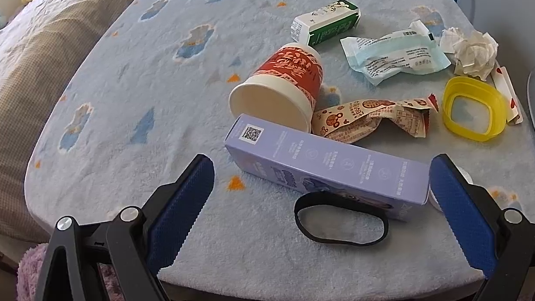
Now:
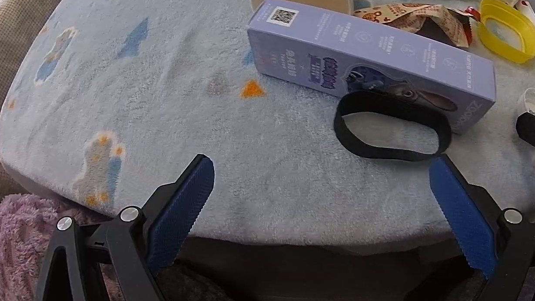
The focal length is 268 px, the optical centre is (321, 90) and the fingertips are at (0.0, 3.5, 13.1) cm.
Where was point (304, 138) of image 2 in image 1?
[273, 225]
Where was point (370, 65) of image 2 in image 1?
[315, 178]
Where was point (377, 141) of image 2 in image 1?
[329, 229]
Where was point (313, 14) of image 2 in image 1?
[274, 132]
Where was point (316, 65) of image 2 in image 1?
[278, 173]
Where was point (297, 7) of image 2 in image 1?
[262, 125]
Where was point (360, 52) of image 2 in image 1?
[307, 168]
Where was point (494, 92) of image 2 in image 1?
[425, 195]
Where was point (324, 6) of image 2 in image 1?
[284, 122]
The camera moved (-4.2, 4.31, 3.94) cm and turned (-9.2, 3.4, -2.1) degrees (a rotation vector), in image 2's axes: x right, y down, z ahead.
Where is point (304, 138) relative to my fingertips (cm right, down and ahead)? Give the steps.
Same point in image 1: (273, 225)
Lens distortion: too large to triangulate
Depth by eye ≈ 15.8 cm
Right of the camera = (x - centre x) * depth / focal length = (304 - 321) * 15.8 / 268 = -1.0 cm
Down from the camera = (y - centre y) * depth / focal length = (138 - 90) * 15.8 / 268 = 2.8 cm
Offset = (right, down, depth) - fingertips = (-1.0, 2.8, 15.8) - (0.0, 3.5, 13.1) = (-1.0, -0.7, 2.7) cm
Would closing now pinch that exact spot? no
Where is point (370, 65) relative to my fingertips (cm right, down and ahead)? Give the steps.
Same point in image 1: (315, 178)
Lens distortion: small
Corrected for the turn = (315, 178) rotated by (9.2, -3.4, 2.1) degrees = (297, 132)
Shift in x = 297 - 370 = -73 px
Pixels from centre = 297 - 321 = -24 px
Depth = (focal length * move right - pixels from centre * move ahead) / shift = (268 * (-4.2) - (-24) * 3.94) / (-73) = (-1125.6 - (-94.56)) / (-73) = -1031.04 / (-73) = 14.1 cm
Right of the camera = (x - centre x) * depth / focal length = (370 - 321) * 14.1 / 268 = 2.6 cm
Down from the camera = (y - centre y) * depth / focal length = (65 - 90) * 14.1 / 268 = -1.3 cm
Offset = (right, down, depth) - fingertips = (2.6, -1.3, 14.1) - (0.0, 3.5, 13.1) = (2.6, -4.8, 1.0) cm
Would closing now pinch that exact spot? no
